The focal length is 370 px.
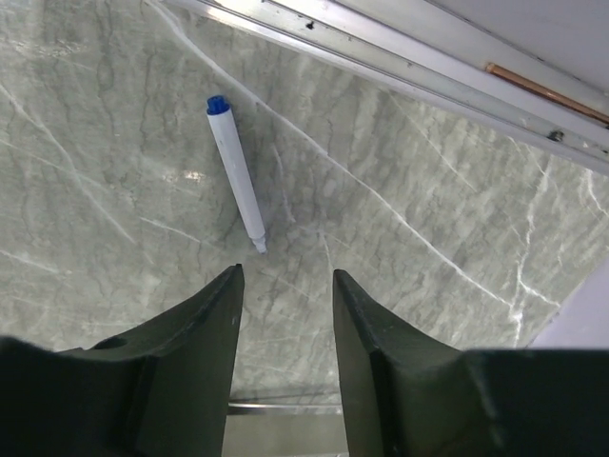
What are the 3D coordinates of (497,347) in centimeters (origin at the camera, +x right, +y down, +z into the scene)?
(18.4, 11.0, 35.0)

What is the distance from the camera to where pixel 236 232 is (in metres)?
0.195

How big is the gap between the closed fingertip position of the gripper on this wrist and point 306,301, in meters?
0.096

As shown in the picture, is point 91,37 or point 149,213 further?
point 149,213

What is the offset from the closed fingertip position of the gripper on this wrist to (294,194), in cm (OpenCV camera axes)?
(0.1, -3.6, 4.2)

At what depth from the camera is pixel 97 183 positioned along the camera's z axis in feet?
0.528

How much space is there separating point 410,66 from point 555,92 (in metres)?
0.101

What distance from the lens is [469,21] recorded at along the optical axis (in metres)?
0.175

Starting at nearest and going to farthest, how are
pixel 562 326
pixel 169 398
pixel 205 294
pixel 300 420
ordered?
1. pixel 169 398
2. pixel 205 294
3. pixel 300 420
4. pixel 562 326

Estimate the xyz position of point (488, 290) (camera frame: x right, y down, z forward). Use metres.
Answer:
(0.146, 0.047, 0.291)

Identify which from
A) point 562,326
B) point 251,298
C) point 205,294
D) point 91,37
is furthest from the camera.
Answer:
point 562,326

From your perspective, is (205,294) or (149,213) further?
(149,213)

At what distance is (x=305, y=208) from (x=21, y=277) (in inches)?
5.62

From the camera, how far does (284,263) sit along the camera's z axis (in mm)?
217

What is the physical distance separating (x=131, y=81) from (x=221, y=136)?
0.039 metres

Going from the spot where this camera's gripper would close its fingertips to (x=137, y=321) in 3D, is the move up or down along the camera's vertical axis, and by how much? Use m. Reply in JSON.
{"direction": "down", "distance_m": 0.034}

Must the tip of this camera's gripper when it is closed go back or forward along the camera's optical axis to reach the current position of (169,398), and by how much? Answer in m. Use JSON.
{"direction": "back", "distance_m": 0.082}

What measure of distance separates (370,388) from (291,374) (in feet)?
0.790

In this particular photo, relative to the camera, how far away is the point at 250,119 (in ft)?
0.533

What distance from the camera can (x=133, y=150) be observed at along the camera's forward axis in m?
0.157

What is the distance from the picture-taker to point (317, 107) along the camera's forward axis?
0.168 metres

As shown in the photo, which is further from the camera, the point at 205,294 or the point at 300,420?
the point at 300,420

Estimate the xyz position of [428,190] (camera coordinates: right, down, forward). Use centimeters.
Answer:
(7.2, -2.3, 21.4)

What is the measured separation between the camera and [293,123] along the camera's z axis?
0.169 metres

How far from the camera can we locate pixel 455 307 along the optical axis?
0.292 metres

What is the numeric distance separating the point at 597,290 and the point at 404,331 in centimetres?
35.6

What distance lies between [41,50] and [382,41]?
13.2 centimetres
